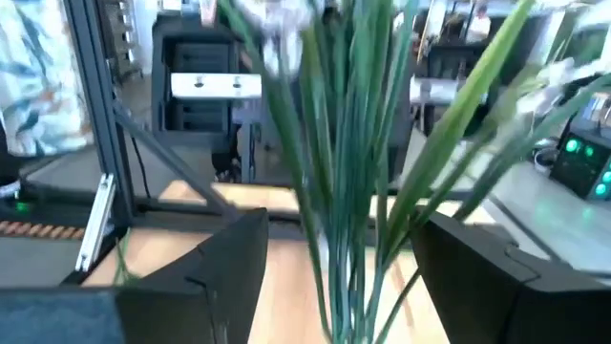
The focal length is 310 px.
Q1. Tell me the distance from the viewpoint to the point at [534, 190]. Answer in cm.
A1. 270.6 cm

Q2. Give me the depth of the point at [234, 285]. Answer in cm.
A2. 7.1 cm

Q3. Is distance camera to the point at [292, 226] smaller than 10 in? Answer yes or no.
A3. no

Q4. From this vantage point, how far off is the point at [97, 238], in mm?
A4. 505 mm

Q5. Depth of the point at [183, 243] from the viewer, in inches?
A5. 21.6 in

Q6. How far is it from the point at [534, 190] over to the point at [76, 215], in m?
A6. 3.255 m

